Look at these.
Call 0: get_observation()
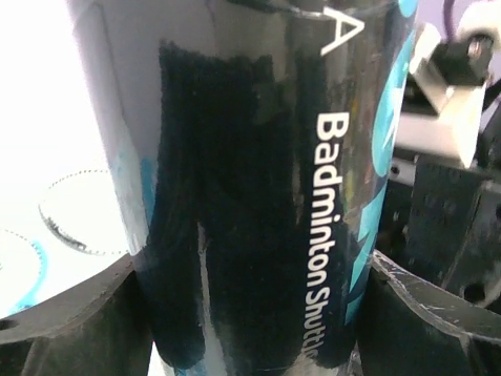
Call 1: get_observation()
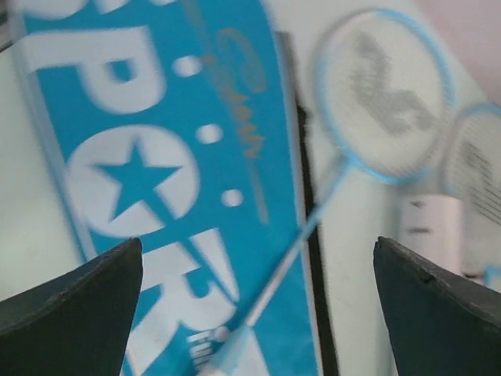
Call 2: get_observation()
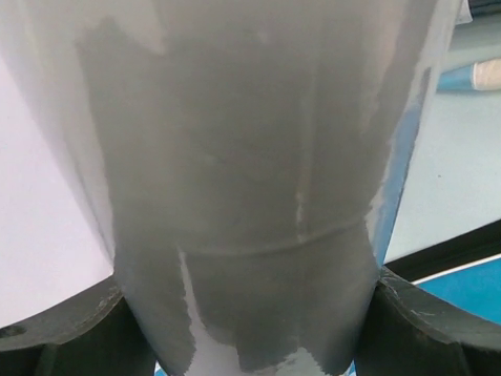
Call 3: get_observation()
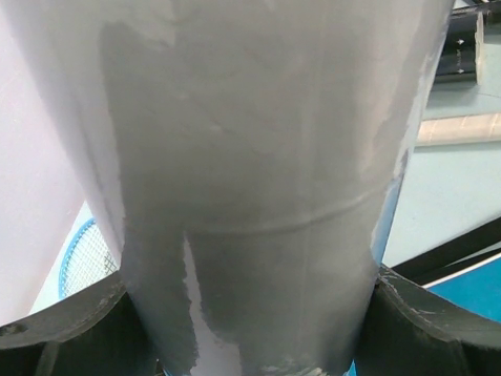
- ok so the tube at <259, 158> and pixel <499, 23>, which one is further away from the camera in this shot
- pixel <499, 23>
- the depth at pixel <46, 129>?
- 636 millimeters
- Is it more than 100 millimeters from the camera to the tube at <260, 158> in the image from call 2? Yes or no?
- no
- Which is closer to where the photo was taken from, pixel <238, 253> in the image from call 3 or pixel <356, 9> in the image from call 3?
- pixel <356, 9> in the image from call 3
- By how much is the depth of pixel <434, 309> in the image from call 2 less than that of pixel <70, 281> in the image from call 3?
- 569 millimeters
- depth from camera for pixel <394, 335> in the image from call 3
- 89 millimeters
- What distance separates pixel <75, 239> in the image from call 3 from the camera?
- 680 millimeters
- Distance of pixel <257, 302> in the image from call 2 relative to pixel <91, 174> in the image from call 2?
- 37 millimeters
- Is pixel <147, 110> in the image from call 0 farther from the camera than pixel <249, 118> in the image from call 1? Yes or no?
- no
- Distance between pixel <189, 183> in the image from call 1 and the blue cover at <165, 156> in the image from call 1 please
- 31 millimeters
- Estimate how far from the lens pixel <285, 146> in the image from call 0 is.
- 70 millimeters
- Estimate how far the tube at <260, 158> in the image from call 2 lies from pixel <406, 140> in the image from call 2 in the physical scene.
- 27 millimeters
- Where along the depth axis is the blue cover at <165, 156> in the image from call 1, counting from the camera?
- 358 millimeters
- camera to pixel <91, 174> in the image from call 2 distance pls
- 66 millimeters
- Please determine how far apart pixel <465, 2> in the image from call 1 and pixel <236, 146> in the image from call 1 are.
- 386 millimeters
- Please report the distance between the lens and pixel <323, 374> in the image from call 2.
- 105 millimeters
